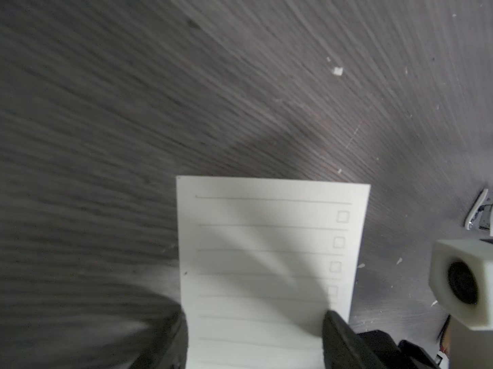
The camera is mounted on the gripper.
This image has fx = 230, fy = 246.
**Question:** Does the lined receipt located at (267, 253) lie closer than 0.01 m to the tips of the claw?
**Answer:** No

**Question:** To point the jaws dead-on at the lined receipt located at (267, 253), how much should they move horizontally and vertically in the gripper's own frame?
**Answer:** Right 0.007 m and up 0.028 m

